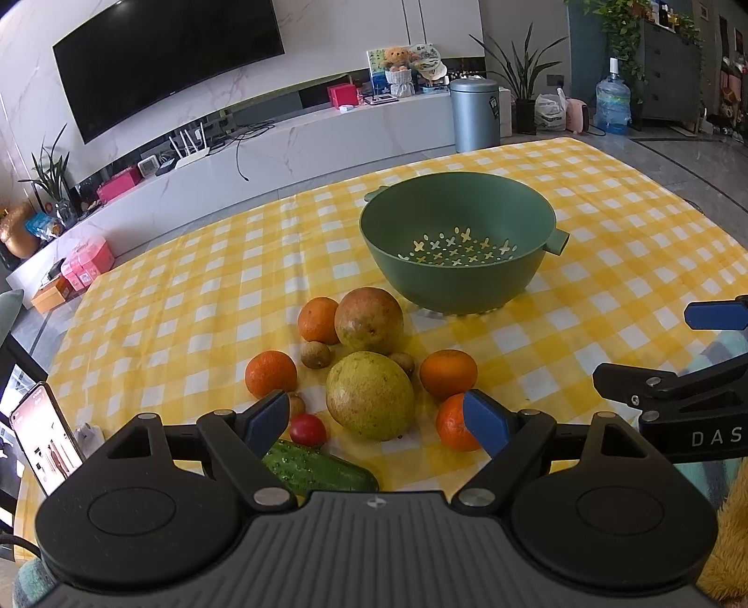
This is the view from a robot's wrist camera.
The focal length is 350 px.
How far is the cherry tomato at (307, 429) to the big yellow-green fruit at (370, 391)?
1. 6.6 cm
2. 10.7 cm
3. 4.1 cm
1
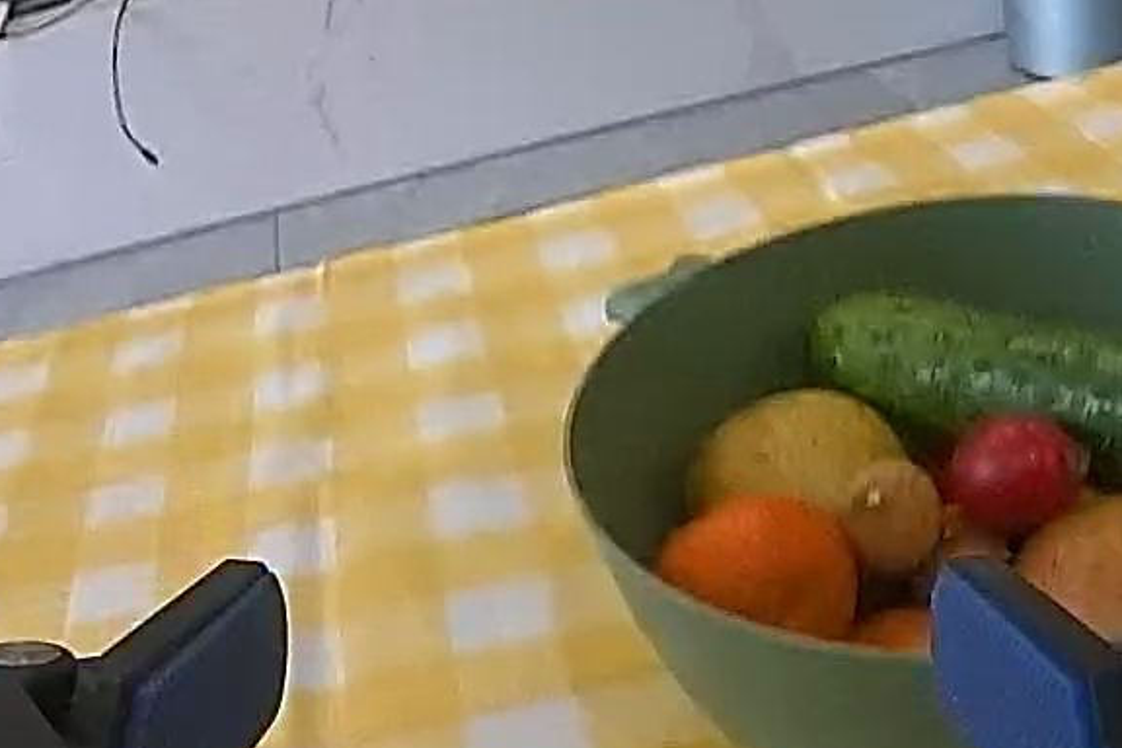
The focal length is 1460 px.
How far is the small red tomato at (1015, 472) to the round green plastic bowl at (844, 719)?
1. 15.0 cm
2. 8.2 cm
2
